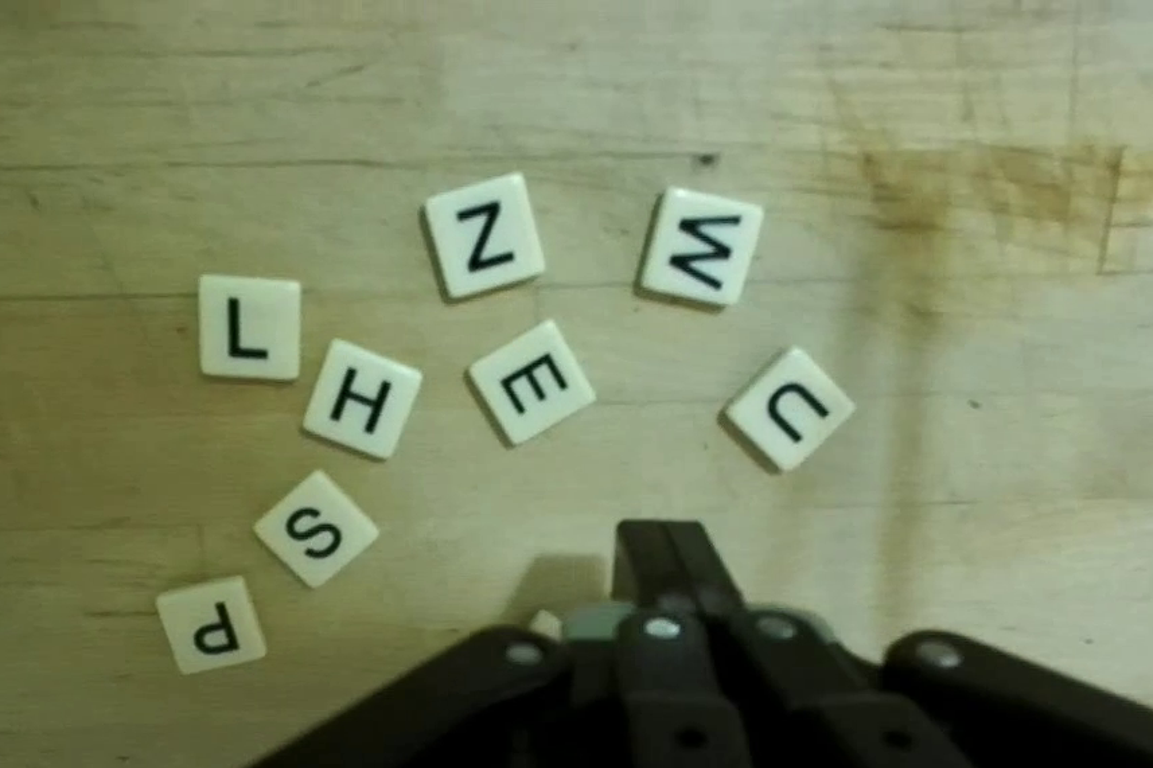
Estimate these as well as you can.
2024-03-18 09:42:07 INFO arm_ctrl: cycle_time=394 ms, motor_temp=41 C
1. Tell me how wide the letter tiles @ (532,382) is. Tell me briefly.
Best guess: 2.0 cm.
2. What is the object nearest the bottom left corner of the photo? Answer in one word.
Tile
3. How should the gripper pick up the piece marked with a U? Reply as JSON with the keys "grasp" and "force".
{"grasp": "pinch it by two opposite edges, turning the jaws to match its tilt", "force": "light but firm"}
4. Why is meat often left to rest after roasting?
Resting helps the meat keep its juices when it is cut.
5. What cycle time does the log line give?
394 ms
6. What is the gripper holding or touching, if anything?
Nothing that can be seen
